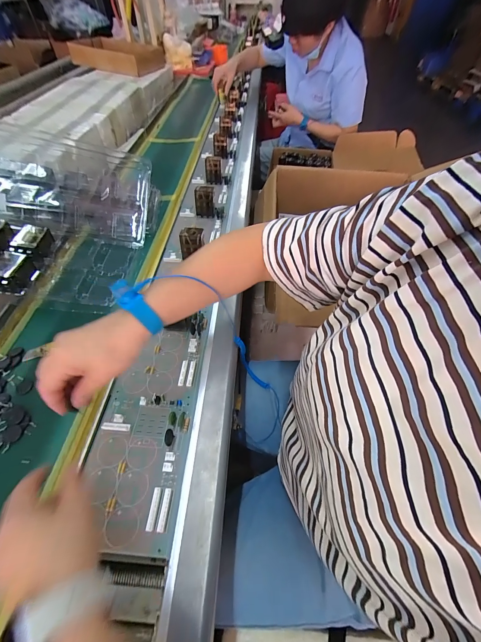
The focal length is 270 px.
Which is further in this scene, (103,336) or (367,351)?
(103,336)

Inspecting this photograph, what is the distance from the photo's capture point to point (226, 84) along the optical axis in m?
1.121

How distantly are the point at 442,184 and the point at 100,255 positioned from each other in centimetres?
52.7

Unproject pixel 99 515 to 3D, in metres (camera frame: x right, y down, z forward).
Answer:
(-0.155, 0.215, 0.297)

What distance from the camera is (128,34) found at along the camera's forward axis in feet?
4.285

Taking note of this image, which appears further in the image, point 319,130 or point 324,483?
point 319,130

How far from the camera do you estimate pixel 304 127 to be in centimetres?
112.8

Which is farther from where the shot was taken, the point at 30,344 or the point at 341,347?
the point at 30,344

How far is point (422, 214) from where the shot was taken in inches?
8.35

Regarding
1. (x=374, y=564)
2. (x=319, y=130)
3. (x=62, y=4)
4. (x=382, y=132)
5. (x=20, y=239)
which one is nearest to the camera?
(x=374, y=564)

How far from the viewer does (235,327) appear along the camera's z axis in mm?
418

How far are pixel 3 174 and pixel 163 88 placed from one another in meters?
1.141

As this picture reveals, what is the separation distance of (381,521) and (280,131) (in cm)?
164.9

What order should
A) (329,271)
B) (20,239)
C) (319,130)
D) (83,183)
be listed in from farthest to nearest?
(319,130), (83,183), (20,239), (329,271)

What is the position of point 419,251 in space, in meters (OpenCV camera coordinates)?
(0.141, -0.055, 0.211)

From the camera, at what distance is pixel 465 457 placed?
0.524ft

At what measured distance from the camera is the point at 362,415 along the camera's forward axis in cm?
22.1

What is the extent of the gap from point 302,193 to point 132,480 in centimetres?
81.4

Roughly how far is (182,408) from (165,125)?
1.131 metres

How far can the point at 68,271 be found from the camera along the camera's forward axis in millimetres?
481

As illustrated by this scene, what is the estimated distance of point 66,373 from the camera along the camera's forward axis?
0.254m

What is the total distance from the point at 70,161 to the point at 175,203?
318 mm

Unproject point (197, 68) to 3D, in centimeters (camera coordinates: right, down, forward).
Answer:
(-22.3, -131.0, 139.8)
